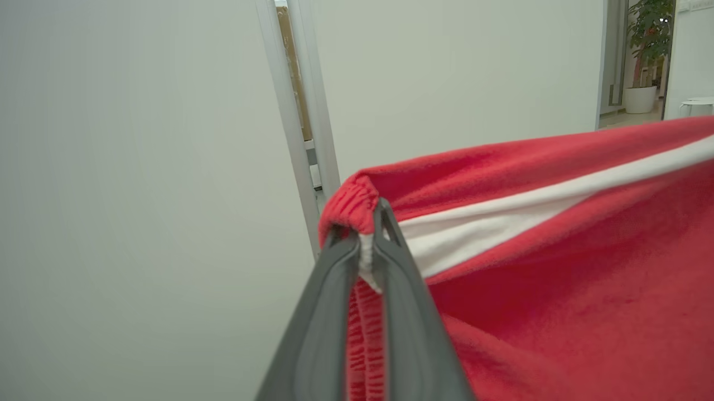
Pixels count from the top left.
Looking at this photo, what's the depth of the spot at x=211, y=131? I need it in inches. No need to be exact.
Somewhere near 18 in.
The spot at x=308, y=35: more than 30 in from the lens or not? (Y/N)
N.
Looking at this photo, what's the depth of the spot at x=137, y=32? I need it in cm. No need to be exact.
40 cm from the camera.
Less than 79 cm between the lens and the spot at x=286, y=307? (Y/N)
Y.
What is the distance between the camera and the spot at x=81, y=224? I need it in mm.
Maybe 420 mm.
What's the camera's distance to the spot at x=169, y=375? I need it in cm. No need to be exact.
52 cm.
